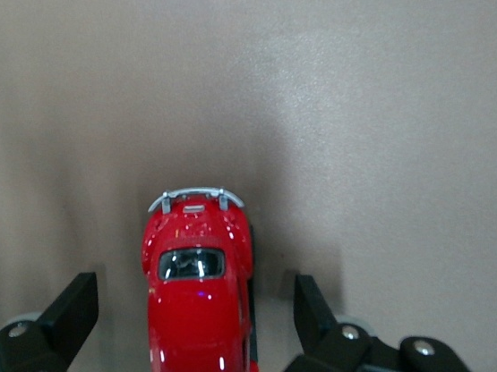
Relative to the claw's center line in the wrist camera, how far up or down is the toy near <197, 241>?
About 3.3 centimeters up.
